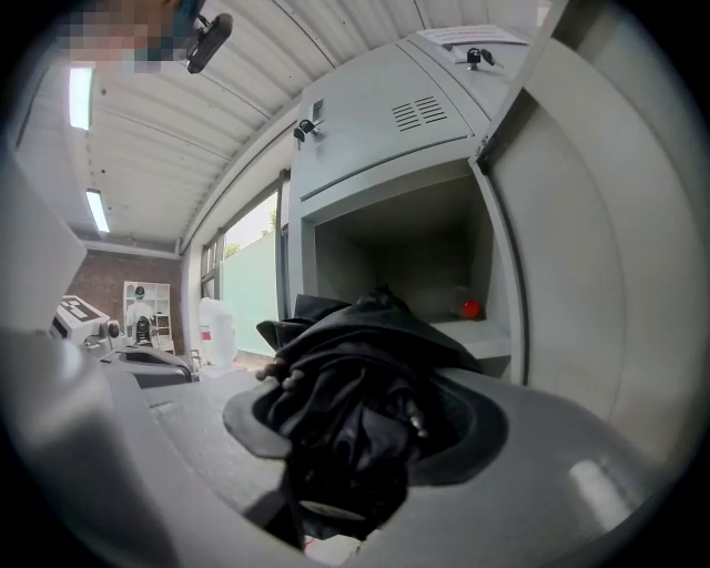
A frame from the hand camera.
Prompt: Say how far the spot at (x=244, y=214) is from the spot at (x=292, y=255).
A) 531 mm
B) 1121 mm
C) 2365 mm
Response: C

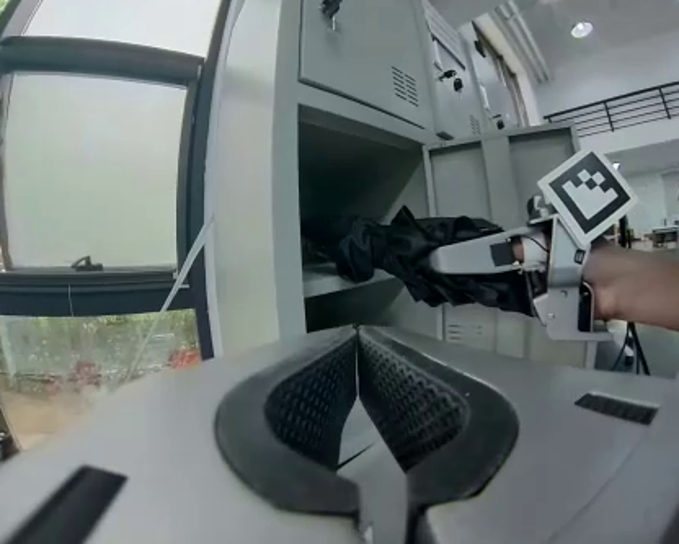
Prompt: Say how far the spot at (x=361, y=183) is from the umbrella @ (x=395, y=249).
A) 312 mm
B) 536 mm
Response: A

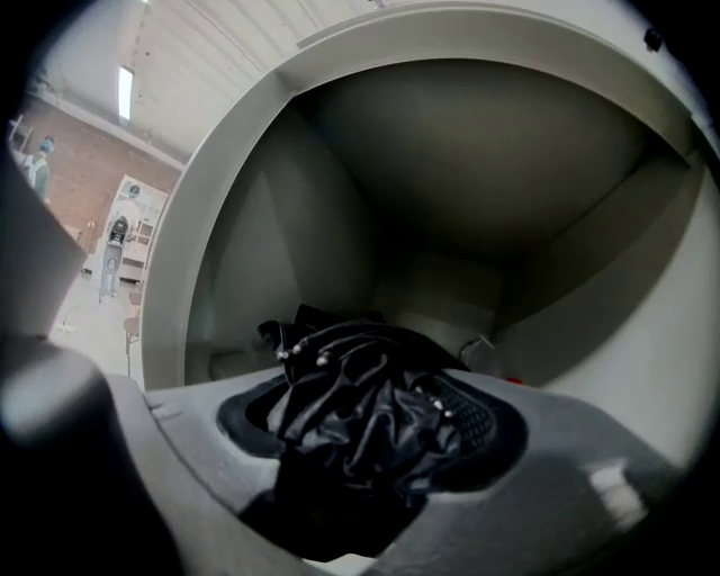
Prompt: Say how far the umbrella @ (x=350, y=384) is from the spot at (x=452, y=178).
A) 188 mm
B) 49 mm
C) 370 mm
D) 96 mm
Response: A

